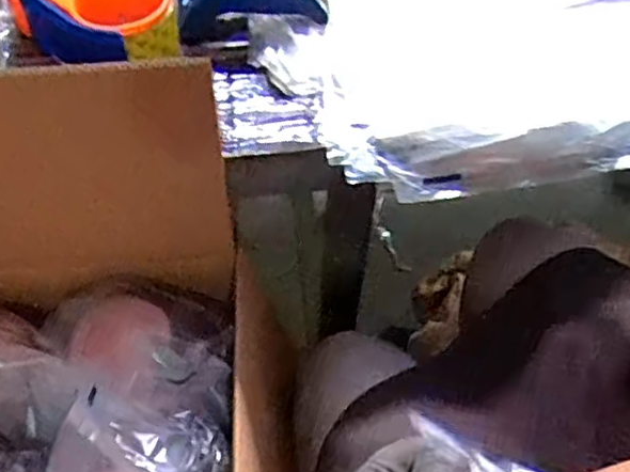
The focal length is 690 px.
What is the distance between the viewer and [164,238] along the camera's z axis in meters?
0.612

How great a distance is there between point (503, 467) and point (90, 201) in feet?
1.227

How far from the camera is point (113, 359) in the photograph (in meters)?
0.571

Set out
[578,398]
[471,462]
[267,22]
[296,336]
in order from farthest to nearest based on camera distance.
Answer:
1. [296,336]
2. [267,22]
3. [578,398]
4. [471,462]

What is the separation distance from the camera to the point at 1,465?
0.528 metres

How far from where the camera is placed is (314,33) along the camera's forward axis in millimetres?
604

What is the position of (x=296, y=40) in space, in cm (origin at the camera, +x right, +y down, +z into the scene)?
(-1.6, -16.5, 58.6)

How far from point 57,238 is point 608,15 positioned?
53.8 centimetres

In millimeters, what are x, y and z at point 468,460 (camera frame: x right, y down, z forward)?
(94, 139, 439)

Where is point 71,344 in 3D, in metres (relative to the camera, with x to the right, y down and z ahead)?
(-0.213, 0.095, 0.592)

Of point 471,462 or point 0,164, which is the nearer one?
point 471,462

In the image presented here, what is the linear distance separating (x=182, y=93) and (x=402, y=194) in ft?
0.596

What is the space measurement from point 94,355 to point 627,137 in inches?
17.94

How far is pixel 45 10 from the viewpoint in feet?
1.783

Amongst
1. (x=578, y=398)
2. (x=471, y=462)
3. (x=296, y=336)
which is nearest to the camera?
(x=471, y=462)

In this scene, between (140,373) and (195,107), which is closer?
(195,107)

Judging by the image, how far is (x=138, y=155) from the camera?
52.6 centimetres

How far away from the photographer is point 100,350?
58.0 cm

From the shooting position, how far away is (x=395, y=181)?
525 millimetres

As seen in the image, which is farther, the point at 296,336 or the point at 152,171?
the point at 296,336

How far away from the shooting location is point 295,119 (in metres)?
0.544

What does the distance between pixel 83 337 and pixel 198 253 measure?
0.124 m

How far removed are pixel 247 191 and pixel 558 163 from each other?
238 mm
